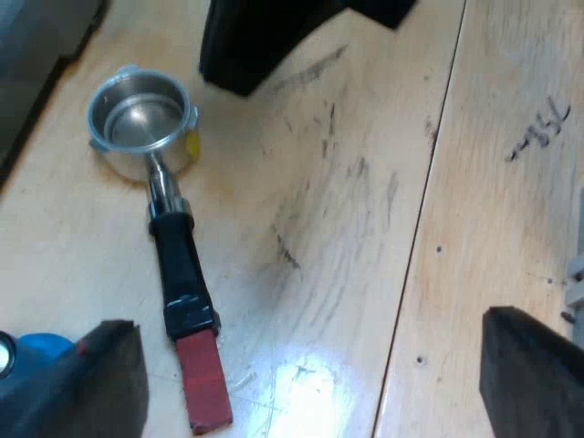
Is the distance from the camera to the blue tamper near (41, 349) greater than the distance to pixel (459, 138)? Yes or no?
no

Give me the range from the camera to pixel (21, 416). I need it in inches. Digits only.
3.1

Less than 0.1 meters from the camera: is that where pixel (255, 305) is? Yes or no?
no

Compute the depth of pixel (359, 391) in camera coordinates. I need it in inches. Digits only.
12.0

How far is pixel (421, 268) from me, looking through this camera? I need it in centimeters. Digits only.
33.6

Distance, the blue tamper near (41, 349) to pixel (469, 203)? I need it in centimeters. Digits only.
26.2

